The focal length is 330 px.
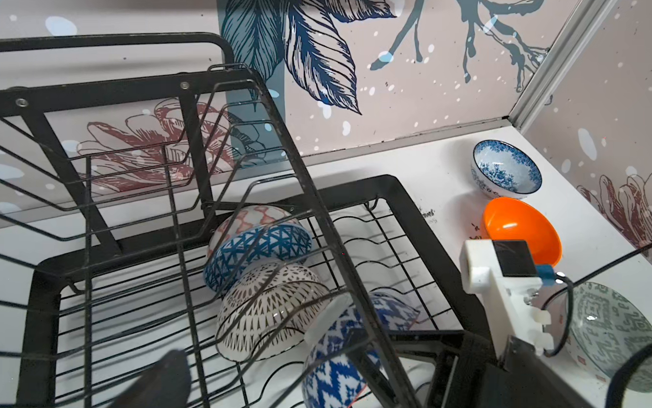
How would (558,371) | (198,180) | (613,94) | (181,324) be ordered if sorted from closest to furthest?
(198,180), (181,324), (558,371), (613,94)

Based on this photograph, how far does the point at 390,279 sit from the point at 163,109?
1.191 feet

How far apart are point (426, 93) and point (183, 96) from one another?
475 millimetres

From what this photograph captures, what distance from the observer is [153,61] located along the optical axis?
393 millimetres

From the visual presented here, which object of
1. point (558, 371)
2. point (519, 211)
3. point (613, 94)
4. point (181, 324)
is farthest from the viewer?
point (613, 94)

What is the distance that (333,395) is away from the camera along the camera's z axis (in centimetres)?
22.8

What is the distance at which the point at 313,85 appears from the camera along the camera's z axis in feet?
1.644

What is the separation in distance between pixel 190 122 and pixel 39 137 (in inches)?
3.85

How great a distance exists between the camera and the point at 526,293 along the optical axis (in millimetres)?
220

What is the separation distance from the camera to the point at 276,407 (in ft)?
1.084

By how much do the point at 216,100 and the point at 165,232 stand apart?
0.183 meters

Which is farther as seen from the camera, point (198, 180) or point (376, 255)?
point (376, 255)

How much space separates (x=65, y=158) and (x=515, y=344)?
330mm

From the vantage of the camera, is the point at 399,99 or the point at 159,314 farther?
the point at 399,99

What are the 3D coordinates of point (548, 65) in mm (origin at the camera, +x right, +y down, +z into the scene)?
(473, -276, 650)

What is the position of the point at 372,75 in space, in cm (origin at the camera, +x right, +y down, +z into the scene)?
(7.9, -20.0, 53.0)

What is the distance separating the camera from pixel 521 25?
560 millimetres

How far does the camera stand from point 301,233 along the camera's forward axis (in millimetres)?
358

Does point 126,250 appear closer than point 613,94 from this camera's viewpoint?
Yes

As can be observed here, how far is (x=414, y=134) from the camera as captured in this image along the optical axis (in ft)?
2.219

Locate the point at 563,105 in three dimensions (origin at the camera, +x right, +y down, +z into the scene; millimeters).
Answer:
(512, -199, 662)

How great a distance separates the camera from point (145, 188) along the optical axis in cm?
51.4

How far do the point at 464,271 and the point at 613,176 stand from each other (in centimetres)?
59.2
